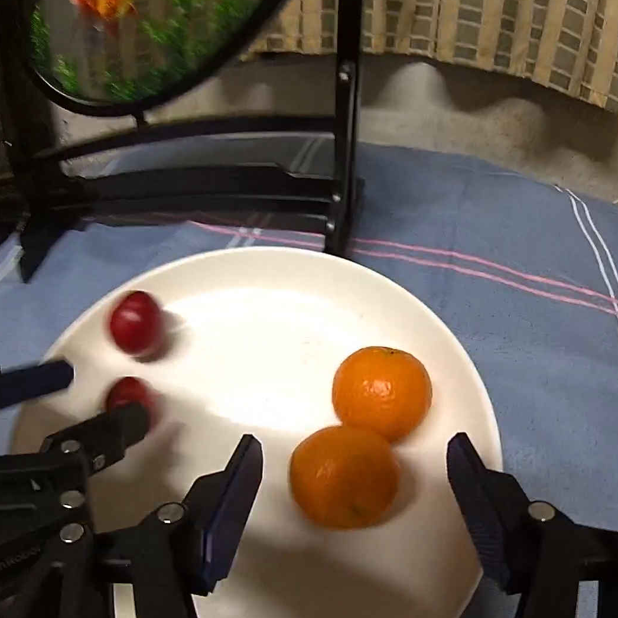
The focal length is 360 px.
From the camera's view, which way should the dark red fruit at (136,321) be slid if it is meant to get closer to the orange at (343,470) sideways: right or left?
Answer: right
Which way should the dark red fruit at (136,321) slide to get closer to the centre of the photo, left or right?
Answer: right
